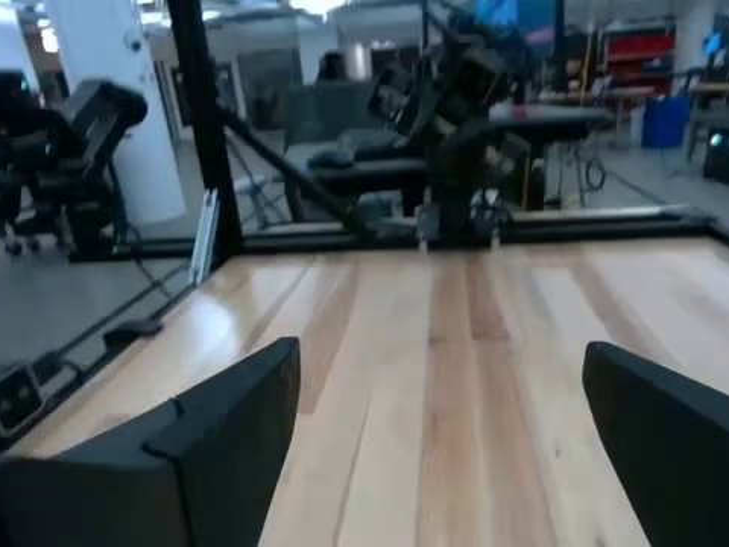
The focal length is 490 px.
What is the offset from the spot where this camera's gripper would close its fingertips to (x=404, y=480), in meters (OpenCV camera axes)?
(0.009, 0.117, 0.215)

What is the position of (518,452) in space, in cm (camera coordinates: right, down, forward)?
(10.7, 12.4, 33.5)

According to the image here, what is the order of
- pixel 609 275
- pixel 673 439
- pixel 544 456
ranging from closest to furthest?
pixel 673 439 < pixel 544 456 < pixel 609 275

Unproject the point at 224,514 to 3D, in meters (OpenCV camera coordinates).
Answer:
(-0.020, 0.035, 0.073)

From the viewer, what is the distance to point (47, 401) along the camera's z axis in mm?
443

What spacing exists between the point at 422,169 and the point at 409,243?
424 millimetres

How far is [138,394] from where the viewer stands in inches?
17.95

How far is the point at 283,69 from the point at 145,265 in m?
3.508

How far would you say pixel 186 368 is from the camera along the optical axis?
0.492 meters

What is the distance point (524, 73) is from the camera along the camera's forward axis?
52.8 cm

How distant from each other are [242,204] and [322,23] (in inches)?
139.00

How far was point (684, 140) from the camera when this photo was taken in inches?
179.98

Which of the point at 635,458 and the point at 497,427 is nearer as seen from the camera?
the point at 635,458

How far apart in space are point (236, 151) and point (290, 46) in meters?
3.560

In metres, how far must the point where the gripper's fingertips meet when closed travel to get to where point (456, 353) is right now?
0.369

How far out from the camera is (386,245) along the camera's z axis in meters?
0.777

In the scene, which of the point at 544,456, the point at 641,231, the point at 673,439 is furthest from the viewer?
the point at 641,231

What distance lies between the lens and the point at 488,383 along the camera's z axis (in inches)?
16.33

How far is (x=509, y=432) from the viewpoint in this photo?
13.95 inches

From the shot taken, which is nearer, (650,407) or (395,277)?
(650,407)

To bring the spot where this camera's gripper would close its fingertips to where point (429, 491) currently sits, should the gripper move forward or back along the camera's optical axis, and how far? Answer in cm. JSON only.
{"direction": "forward", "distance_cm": 20.4}

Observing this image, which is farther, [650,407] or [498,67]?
[498,67]

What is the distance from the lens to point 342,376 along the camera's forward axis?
0.450 metres

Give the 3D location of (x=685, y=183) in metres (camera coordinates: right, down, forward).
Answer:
(2.876, -0.809, 4.209)

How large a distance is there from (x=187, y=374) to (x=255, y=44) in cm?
397.9

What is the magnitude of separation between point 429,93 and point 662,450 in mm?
497

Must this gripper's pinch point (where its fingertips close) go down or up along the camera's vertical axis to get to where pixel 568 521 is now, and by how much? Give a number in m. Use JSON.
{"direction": "down", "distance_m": 0.125}
